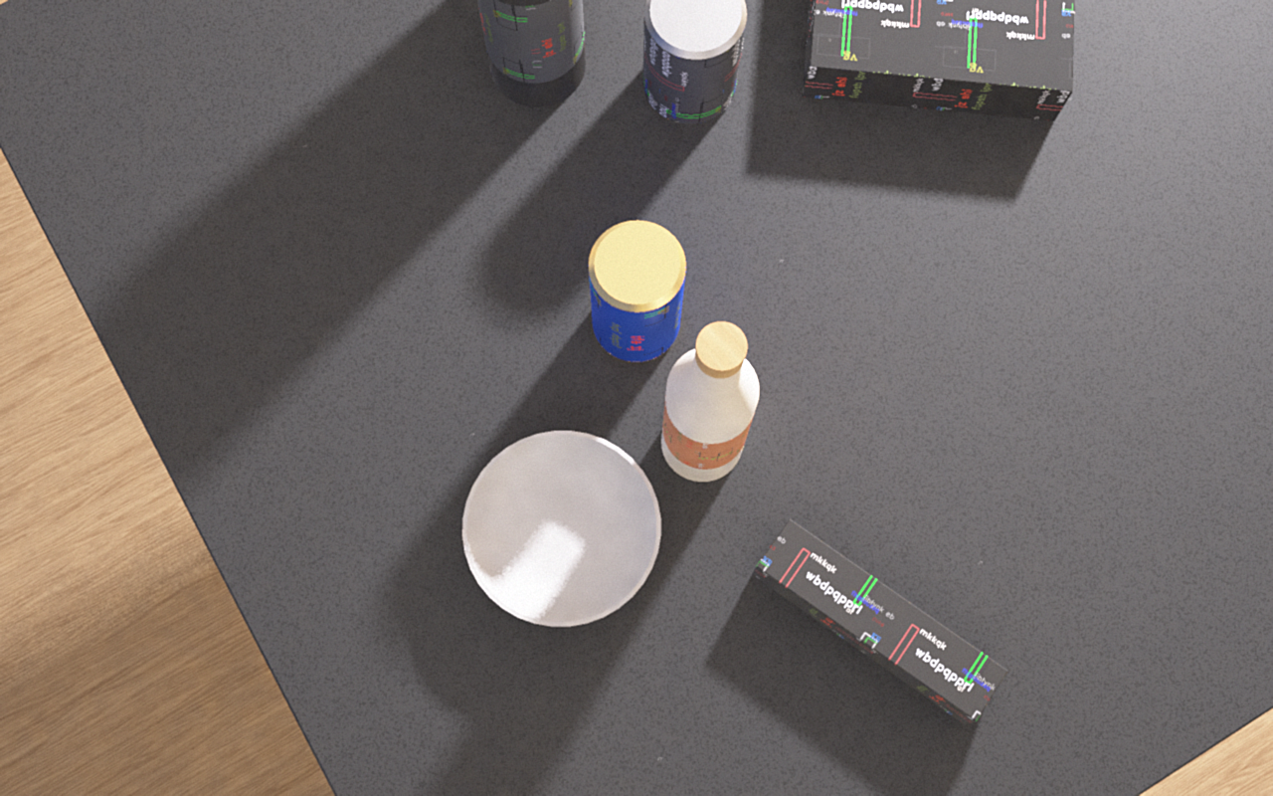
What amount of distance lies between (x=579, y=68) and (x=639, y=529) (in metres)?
0.36

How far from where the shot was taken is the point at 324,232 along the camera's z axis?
3.657 feet

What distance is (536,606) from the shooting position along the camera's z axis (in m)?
1.02

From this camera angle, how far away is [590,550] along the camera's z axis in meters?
1.04

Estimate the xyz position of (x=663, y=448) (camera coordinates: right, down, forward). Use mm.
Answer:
(20, 36, 1053)

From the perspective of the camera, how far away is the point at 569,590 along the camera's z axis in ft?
3.40

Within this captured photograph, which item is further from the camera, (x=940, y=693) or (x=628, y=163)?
(x=628, y=163)

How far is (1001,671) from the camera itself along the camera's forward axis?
991mm

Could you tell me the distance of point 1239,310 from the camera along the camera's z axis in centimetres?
110.2

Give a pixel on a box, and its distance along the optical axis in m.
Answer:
[880,623], 1.000 m

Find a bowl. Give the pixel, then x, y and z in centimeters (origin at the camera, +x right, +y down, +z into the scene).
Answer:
(561, 528), at (-5.4, 9.5, 104.9)

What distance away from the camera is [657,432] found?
1.07m

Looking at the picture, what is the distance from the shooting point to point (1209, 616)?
1039 millimetres

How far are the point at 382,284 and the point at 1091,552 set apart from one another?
562 mm

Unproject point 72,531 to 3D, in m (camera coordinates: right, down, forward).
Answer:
(-0.770, 0.182, 1.978)

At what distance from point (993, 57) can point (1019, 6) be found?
50 mm

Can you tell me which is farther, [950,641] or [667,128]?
[667,128]

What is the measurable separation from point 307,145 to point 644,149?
0.865 ft

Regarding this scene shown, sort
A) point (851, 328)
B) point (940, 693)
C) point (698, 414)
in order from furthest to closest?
1. point (851, 328)
2. point (940, 693)
3. point (698, 414)
